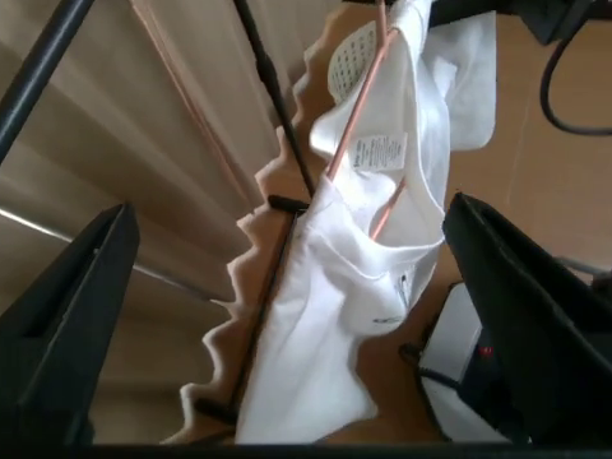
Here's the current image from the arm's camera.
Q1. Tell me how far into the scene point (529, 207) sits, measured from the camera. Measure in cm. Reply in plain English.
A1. The estimated depth of point (529, 207) from the camera is 140.1 centimetres.

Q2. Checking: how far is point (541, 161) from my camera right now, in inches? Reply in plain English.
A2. Point (541, 161) appears at a camera distance of 56.6 inches.

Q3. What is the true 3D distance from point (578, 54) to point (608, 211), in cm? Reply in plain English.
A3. The straight-line distance between point (578, 54) and point (608, 211) is 57.2 centimetres.

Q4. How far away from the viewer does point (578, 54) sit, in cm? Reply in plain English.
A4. Point (578, 54) has a depth from the camera of 152.2 centimetres.

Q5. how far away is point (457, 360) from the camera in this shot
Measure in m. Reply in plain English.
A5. The range from the camera to point (457, 360) is 1.057 metres.

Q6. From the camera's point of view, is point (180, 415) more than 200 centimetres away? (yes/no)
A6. No.

